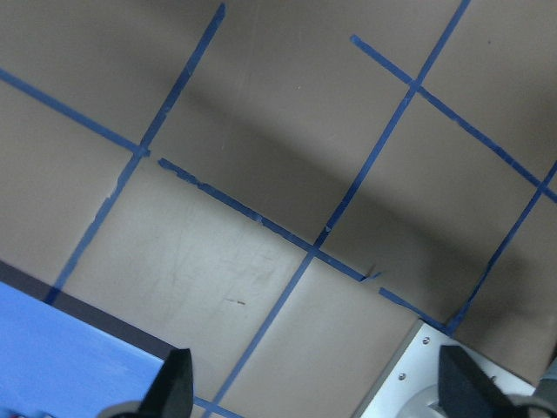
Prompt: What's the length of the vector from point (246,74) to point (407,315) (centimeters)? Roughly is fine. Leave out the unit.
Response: 37

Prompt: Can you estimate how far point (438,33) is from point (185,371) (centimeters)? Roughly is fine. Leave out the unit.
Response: 49

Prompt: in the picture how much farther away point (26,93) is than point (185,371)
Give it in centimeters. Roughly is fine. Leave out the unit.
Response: 28

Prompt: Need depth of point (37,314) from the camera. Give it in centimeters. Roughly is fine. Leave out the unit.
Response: 44

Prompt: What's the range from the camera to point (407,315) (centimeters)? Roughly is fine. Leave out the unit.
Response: 54

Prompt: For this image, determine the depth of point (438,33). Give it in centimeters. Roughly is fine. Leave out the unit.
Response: 49

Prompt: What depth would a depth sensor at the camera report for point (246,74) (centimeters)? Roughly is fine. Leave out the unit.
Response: 45

